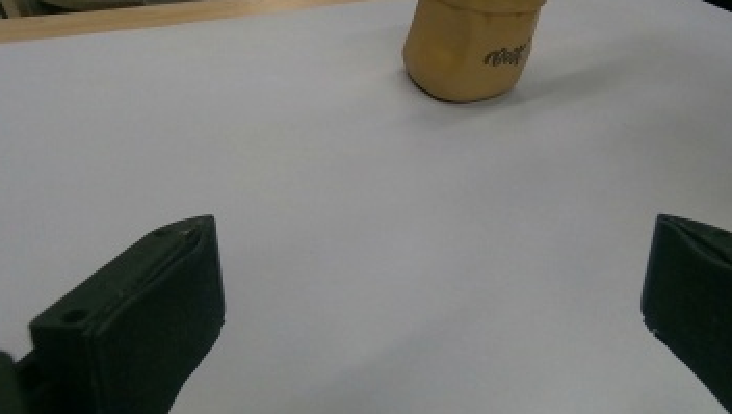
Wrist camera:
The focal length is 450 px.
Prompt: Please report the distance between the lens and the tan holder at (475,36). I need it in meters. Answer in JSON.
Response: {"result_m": 0.264}

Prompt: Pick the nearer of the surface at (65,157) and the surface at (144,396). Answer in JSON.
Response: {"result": "surface at (144,396)"}

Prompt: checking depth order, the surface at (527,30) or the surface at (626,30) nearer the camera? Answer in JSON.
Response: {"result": "surface at (527,30)"}

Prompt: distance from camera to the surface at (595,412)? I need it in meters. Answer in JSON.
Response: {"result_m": 0.152}

